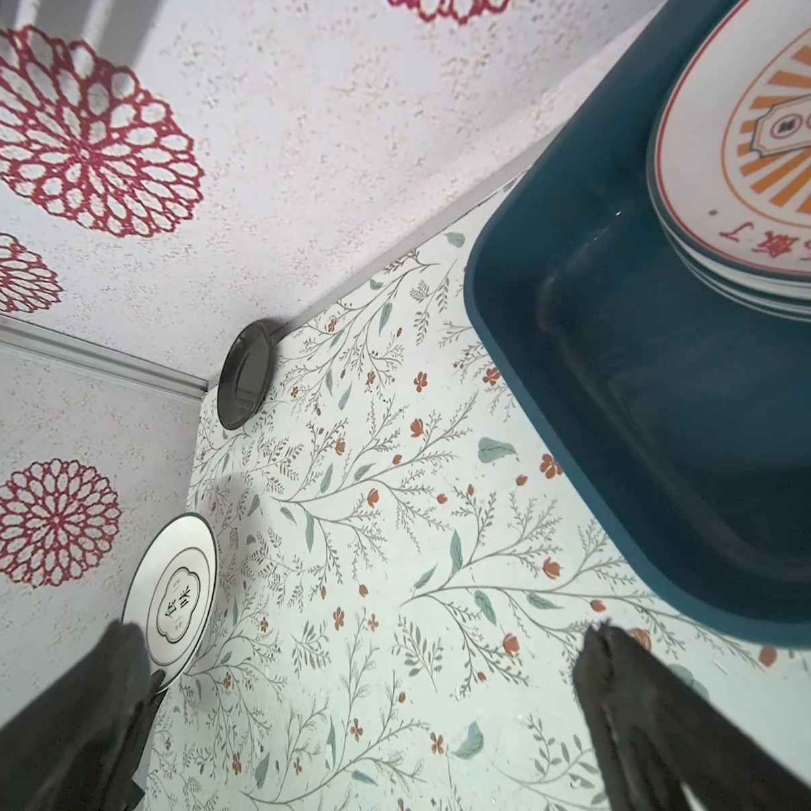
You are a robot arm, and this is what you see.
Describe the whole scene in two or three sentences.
A white surface printed with leafy branches and small reddish flowers is enclosed by pale speckled walls bearing round red lace-like designs. A dark blue-green bin with a stack of decorated plates sits on the right, while a dark grey dish and a white plate with a dark rim lean against the walls on the left. Two blurry dark gripper fingers reach in from the bottom of the view.
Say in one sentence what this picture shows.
A gripper's view of a floral-patterned surface with a dark teal bin holding stacked plates, and two more dishes leaning against the walls.
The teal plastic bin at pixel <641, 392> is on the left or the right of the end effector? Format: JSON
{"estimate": "right"}
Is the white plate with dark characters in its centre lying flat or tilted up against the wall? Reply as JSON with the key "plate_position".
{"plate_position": "tilted up against the wall"}
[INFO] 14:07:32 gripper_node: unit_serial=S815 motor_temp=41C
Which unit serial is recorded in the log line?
The recorded unit serial is S815.
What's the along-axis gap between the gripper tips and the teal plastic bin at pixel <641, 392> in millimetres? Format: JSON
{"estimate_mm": 173}
